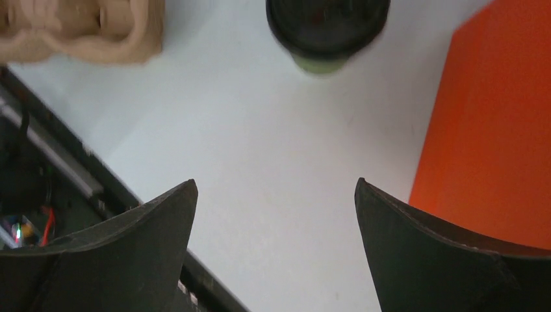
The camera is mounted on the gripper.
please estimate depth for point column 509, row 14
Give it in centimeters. Roughly 20.5 centimeters.
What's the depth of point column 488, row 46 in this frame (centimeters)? Roughly 22.1 centimeters from the viewpoint.
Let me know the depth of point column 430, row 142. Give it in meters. The camera is 0.286 meters from point column 430, row 142.
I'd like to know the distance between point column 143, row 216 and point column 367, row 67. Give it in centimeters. I get 28.0 centimeters.
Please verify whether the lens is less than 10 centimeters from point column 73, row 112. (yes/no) No
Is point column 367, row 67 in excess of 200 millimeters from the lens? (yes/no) Yes
